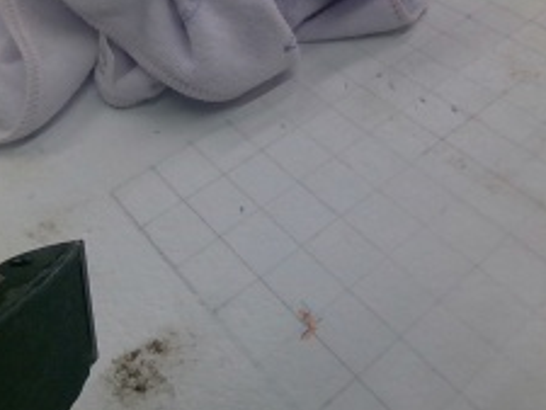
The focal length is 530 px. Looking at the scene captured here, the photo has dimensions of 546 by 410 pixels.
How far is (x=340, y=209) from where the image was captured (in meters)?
0.20

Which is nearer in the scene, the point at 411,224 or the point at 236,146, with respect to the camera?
the point at 411,224

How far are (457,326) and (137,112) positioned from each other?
163mm

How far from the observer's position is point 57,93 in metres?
0.24

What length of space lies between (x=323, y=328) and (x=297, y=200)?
55 millimetres

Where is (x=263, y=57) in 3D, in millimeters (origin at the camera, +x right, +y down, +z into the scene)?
(-4, -64, 232)

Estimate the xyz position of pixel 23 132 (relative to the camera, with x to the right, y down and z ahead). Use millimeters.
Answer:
(-108, -31, 231)

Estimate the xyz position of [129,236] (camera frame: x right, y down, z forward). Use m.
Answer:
(-0.053, 0.012, 0.198)

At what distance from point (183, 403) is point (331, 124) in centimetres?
13.0

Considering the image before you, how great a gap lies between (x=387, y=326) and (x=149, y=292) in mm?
82

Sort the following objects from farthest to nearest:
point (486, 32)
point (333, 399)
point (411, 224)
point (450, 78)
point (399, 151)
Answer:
point (486, 32), point (450, 78), point (399, 151), point (411, 224), point (333, 399)

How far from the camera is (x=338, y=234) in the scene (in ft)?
0.63

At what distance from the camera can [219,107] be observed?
24.0 cm

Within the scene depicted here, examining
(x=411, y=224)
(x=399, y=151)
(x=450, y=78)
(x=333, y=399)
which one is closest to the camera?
(x=333, y=399)

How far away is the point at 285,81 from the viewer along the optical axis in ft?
0.82

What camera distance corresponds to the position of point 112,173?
219mm

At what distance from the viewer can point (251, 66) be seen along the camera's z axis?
23.0cm

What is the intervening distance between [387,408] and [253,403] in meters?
0.04

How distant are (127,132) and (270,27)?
0.08 m

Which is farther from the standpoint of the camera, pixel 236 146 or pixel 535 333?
pixel 236 146

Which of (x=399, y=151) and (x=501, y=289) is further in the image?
(x=399, y=151)

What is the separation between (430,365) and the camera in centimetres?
15.9

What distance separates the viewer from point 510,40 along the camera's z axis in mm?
259
